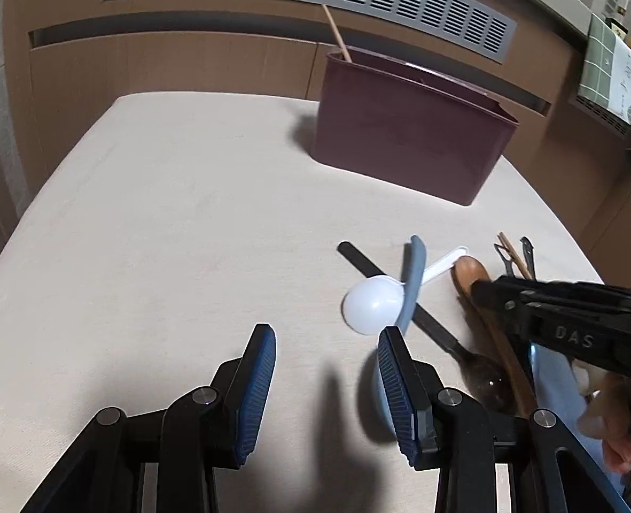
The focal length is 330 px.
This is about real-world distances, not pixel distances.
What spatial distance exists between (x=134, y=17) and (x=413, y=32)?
38.6 cm

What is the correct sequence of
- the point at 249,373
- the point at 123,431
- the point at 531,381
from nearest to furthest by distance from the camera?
the point at 123,431, the point at 249,373, the point at 531,381

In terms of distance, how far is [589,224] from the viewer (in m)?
0.71

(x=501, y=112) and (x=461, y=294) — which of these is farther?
(x=501, y=112)

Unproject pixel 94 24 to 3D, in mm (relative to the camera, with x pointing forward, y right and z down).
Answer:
(288, -309, -314)

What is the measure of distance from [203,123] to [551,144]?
0.64 m

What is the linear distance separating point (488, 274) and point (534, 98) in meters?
0.44

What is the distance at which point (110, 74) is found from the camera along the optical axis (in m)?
0.35

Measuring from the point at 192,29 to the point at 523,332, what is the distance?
1.578ft

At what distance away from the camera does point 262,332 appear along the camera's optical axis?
4.55 inches

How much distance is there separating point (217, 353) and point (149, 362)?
37mm

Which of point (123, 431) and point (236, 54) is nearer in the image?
point (123, 431)

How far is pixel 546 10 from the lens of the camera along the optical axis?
313mm

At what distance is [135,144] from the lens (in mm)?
283

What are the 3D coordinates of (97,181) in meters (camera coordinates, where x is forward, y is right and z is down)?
(0.235, -0.190, -0.063)

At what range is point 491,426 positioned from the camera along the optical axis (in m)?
0.07

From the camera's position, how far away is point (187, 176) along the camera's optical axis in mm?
261

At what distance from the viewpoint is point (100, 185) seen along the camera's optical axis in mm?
233

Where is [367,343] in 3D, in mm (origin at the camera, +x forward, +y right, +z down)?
(185, 30, 50)

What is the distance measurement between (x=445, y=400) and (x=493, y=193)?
1.170ft

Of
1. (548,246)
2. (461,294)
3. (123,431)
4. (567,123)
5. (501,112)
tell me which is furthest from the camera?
(567,123)

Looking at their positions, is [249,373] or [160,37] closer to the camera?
[249,373]

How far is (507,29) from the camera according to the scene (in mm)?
355
